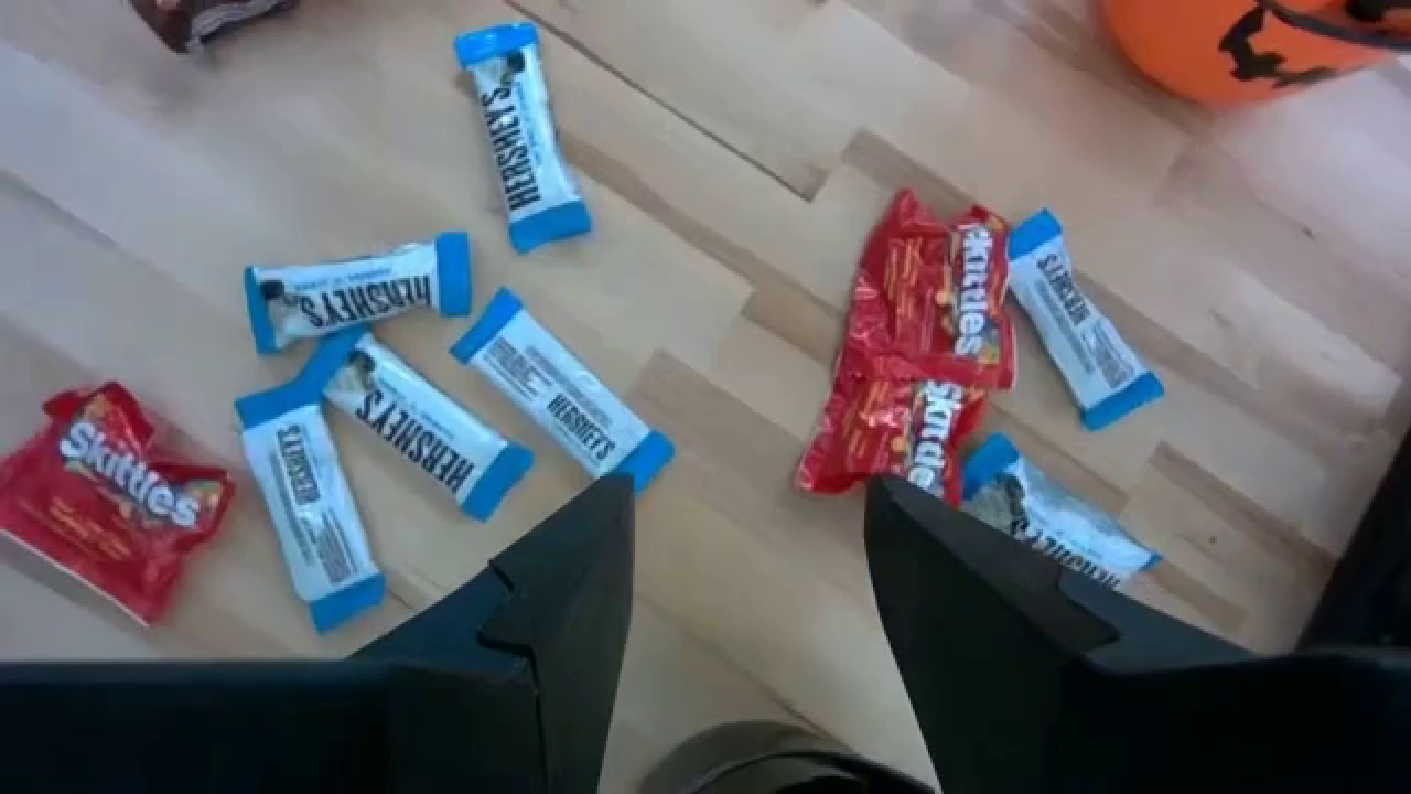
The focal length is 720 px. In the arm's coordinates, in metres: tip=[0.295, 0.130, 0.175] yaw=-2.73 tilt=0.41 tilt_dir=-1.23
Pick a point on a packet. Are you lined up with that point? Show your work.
Packet: pixel (111, 506)
Where the gripper would land: (715, 460)
Error right in the picture ≈ -0.227 m
Error up in the picture ≈ -0.017 m
Picture right, in the arm's axes = (cos(yaw), sin(yaw)) = (cos(-2.73), sin(-2.73)) = (-0.916, -0.400)
Picture up, in the arm's axes = (-sin(yaw), cos(yaw)) = (0.400, -0.916)
Move = error right × picture right + error up × picture up = -0.227 × (-0.916, -0.400) + (-0.017) × (0.400, -0.916) = (0.201, 0.106) m
Goal = tip + move = (0.295, 0.130) + (0.201, 0.106) = (0.496, 0.236) m
Length of the move = √(0.201² + 0.106²) = 0.227 m
Lined up (within 0.02 m)? 0.227 ≥ 0.02, so no
